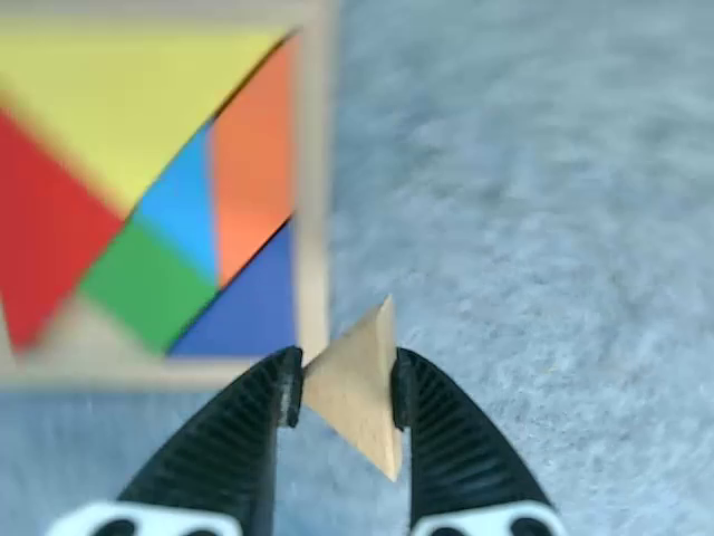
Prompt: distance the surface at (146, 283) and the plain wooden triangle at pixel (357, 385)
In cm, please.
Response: About 8.8 cm, straight-line.

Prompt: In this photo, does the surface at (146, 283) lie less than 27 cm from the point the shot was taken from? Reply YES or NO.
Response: YES

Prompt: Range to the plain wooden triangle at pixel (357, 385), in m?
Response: The camera is 0.121 m from the plain wooden triangle at pixel (357, 385).

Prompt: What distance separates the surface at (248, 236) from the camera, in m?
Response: About 0.162 m.

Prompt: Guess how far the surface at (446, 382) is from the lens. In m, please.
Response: The surface at (446, 382) sits about 0.110 m away.

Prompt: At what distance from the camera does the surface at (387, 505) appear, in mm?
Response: It's roughly 205 mm from the lens.

